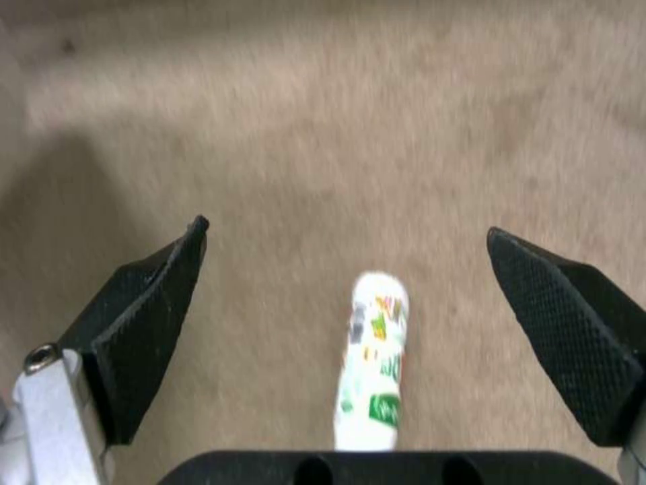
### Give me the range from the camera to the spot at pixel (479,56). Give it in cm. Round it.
I'd say 35 centimetres.

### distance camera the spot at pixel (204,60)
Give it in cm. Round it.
36 centimetres, roughly.

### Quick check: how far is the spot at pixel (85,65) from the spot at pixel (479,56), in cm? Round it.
43 centimetres

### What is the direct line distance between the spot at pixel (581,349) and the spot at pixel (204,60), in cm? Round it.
About 38 centimetres.

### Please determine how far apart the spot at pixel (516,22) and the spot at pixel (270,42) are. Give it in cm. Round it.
Roughly 27 centimetres.

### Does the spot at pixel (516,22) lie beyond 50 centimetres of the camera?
nope

